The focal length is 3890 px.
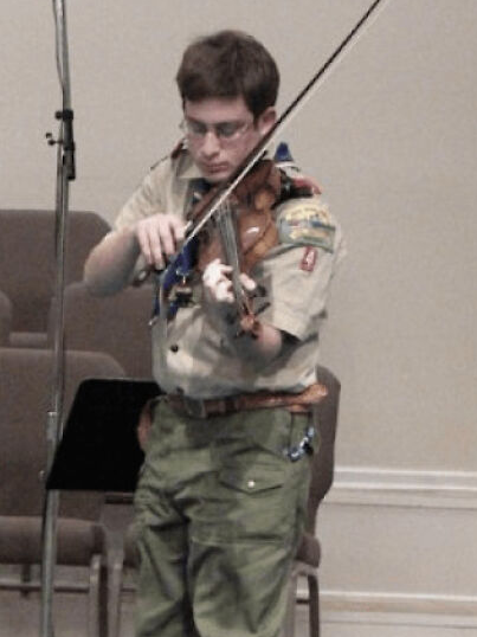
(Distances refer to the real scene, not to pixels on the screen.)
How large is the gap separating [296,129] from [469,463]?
4.35 feet

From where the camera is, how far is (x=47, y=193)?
45.0 feet

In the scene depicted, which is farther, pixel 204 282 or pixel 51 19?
pixel 51 19

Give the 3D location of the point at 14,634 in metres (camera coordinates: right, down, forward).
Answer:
(-0.60, 0.84, 10.35)

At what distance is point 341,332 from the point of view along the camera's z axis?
1372 centimetres

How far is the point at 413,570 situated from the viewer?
12.7 metres

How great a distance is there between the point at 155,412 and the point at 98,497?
439 centimetres

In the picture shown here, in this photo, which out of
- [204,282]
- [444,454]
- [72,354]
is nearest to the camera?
[204,282]

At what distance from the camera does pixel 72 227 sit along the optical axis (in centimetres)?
1254

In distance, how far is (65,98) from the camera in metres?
7.72

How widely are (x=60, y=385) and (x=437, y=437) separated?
6.07 meters

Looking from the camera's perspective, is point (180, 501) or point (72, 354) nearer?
point (180, 501)

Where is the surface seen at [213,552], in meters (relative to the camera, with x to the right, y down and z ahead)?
(-0.04, 0.38, 6.36)

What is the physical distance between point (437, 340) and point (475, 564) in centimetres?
135

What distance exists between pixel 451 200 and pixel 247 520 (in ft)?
24.7

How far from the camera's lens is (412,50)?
13.8 m

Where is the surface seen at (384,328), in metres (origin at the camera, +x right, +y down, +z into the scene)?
(0.52, 0.04, 13.76)

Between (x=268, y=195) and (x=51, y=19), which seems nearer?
(x=268, y=195)

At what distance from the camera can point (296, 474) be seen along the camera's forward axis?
648 cm

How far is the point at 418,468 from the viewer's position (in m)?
13.7

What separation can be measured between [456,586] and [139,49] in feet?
7.88

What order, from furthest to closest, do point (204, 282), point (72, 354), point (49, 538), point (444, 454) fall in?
point (444, 454)
point (72, 354)
point (49, 538)
point (204, 282)

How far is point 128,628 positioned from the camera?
10546mm
